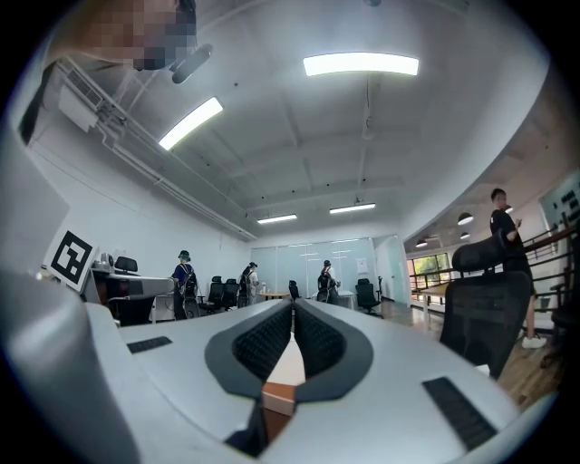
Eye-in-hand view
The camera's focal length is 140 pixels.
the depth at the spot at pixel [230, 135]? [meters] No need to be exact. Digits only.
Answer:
2.3
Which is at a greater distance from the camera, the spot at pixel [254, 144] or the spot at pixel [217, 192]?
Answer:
spot at pixel [217, 192]
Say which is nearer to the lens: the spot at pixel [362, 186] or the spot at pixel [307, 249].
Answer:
spot at pixel [362, 186]
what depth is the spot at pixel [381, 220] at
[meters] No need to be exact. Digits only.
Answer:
4.2
